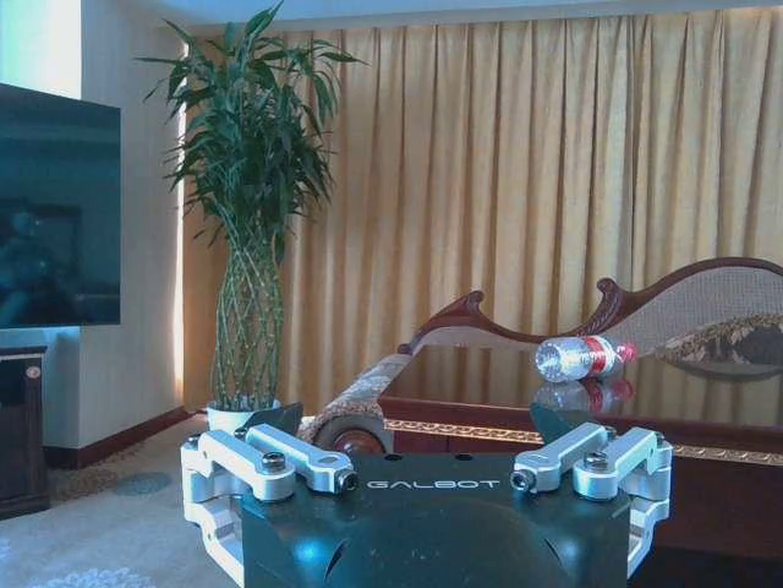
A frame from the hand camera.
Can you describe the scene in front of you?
You are in a carpeted room with long golden-beige curtains and a tall green plant in a white pot. A plastic bottle lies on its side on a dark polished table, with an ornate carved wooden sofa behind it. Part of a dark screen is visible on the left, and your gripper is in the foreground.

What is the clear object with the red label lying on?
A dark, shiny wooden table.

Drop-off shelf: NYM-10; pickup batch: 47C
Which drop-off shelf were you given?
The drop-off shelf is NYM-10.

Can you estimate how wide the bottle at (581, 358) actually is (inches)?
2.4

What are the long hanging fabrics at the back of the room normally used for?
They are curtains, normally used to cover windows to block light and give privacy.

